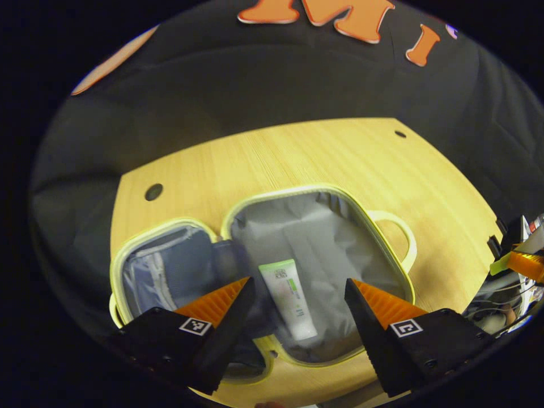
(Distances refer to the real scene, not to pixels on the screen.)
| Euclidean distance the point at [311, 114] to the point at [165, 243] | 51.5cm |
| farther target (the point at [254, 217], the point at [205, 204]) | the point at [205, 204] |
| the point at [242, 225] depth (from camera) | 28.4cm |
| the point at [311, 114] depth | 46.5cm |
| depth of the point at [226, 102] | 35.6cm |
